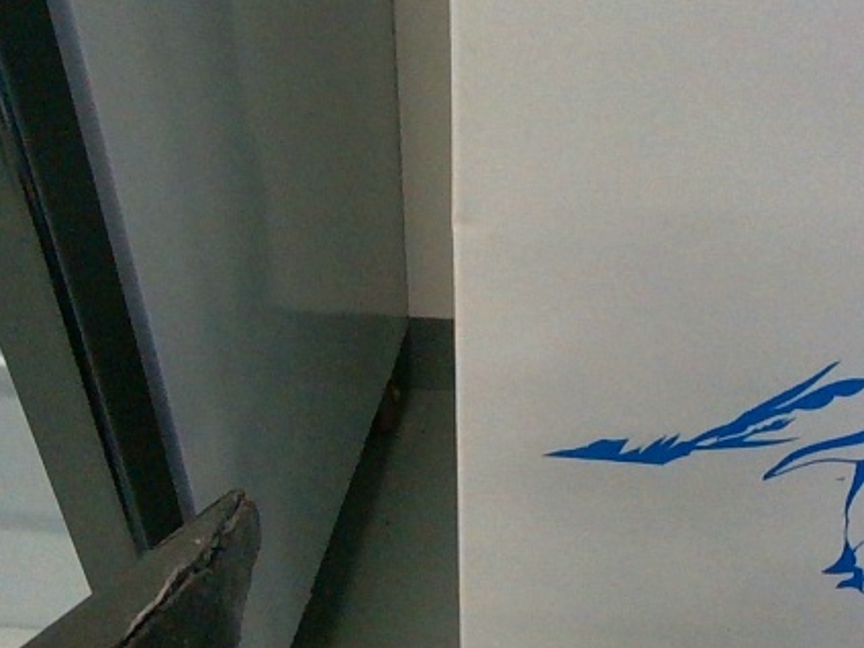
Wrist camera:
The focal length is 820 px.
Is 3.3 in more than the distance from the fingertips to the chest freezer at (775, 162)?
nope

